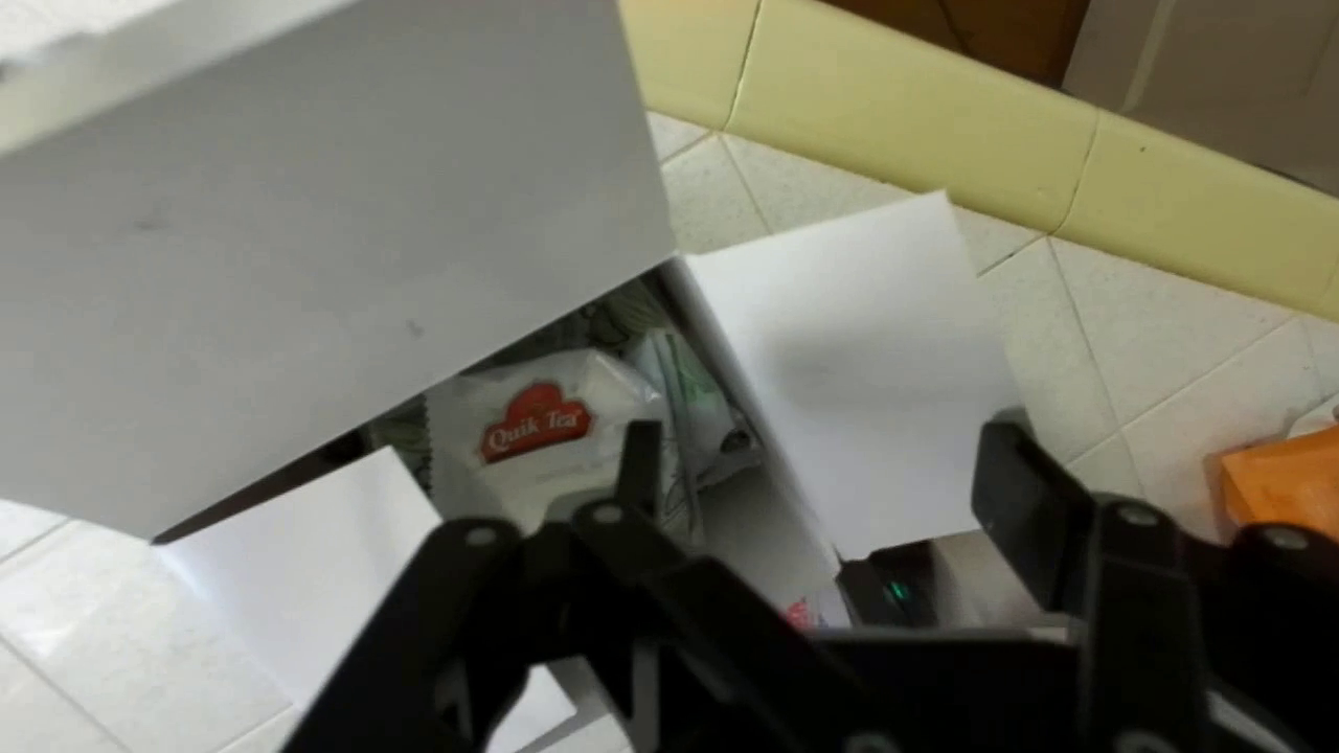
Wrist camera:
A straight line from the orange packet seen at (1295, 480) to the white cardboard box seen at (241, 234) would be 0.42m long.
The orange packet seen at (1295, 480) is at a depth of 0.35m.
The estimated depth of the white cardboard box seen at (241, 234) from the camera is 0.11m.
